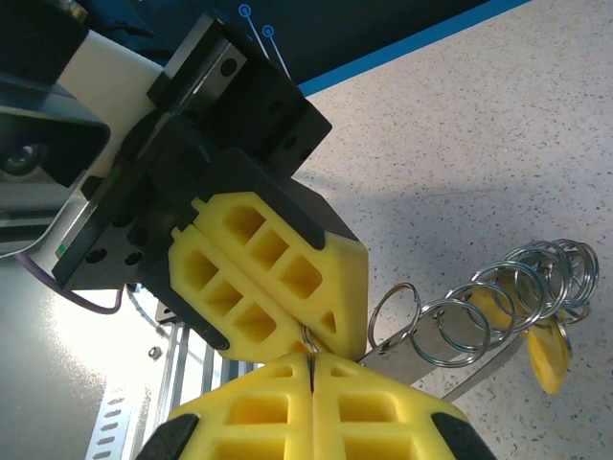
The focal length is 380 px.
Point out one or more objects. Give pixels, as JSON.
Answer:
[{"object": "yellow key tag", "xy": [548, 354]}]

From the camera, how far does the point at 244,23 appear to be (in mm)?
559

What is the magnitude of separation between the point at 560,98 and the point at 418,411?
41.4 centimetres

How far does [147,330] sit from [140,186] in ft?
1.002

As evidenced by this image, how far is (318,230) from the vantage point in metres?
0.103

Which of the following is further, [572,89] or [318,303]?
[572,89]

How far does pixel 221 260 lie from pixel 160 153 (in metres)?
0.038

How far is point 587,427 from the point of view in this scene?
0.664ft

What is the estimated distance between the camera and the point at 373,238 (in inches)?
13.62

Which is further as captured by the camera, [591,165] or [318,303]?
[591,165]

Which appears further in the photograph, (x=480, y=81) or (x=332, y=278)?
(x=480, y=81)

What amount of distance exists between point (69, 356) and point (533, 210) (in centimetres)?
47.7

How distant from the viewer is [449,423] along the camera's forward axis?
61 millimetres

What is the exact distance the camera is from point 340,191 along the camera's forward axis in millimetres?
404

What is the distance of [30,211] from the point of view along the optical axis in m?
0.094

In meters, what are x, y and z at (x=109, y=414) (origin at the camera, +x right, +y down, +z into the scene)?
(-0.178, 0.162, 0.333)

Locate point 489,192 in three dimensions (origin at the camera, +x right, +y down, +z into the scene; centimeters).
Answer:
(16.0, -3.7, 32.7)

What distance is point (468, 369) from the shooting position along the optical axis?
9.58 inches
